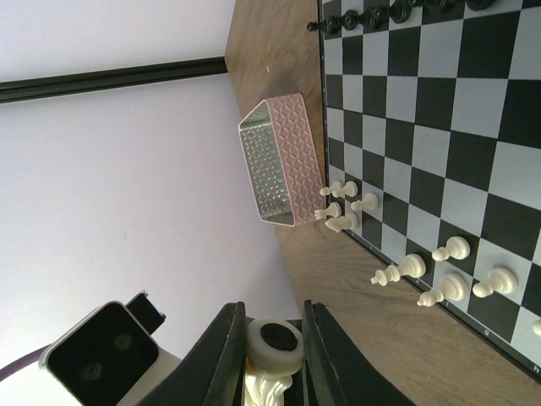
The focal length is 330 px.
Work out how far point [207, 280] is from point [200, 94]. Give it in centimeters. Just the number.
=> 43.4
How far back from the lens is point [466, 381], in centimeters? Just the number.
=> 27.7
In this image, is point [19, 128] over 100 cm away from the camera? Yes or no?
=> no
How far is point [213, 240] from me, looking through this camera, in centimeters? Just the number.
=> 72.6
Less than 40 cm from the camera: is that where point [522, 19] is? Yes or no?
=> yes
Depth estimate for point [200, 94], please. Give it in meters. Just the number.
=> 0.786
